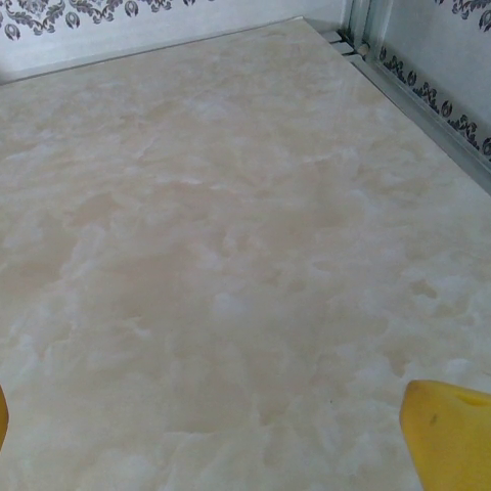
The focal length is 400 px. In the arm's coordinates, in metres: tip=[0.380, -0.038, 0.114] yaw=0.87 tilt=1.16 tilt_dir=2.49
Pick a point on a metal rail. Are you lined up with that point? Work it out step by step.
Metal rail: at (448, 134)
Where the gripper would land, going straight down: (231, 488)
Offset right in the image ≈ 0.216 m
Offset up in the image ≈ 0.292 m
Image right, in the arm's axes = (cos(yaw), sin(yaw)) = (cos(0.87), sin(0.87)) = (0.645, 0.764)
Image up, in the arm's axes = (-sin(yaw), cos(yaw)) = (-0.764, 0.645)
Move = offset right × image right + offset up × image up = 0.216 × (0.645, 0.764) + 0.292 × (-0.764, 0.645) = (-0.084, 0.353) m
New position = tip + move = (0.380, -0.038) + (-0.084, 0.353) = (0.296, 0.315) m
Distance to move = √((-0.084)² + 0.353²) = 0.363 m
Lined up (within 0.02 m)? 0.363 ≥ 0.02, so no
